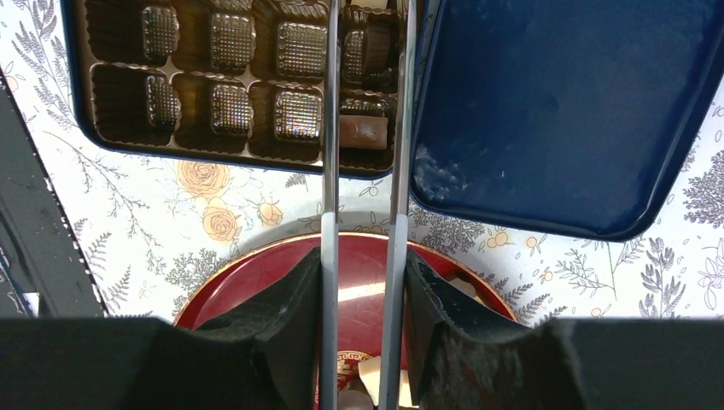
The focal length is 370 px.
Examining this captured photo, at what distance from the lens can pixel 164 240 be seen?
28.4cm

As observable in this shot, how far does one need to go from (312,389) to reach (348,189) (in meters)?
0.181

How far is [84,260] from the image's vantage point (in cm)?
29.0

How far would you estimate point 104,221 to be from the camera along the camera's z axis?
279 mm

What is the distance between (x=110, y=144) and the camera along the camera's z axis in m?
0.206

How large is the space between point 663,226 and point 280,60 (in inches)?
12.07

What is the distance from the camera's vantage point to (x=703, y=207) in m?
0.274

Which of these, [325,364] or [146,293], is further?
[146,293]

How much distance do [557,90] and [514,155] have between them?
5.1cm

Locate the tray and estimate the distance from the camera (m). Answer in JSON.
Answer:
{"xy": [230, 102], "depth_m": 0.248}

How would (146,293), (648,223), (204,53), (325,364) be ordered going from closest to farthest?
1. (325,364)
2. (204,53)
3. (648,223)
4. (146,293)

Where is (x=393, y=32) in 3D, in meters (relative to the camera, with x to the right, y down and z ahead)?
(0.017, -0.108, 0.224)

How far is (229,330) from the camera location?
68 millimetres

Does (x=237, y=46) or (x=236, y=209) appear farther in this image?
(x=236, y=209)

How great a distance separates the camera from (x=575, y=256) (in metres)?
0.287

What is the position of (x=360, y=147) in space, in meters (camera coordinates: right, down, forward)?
(-0.003, -0.040, 0.241)

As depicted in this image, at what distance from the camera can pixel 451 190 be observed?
26.8cm

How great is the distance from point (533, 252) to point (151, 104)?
294 mm
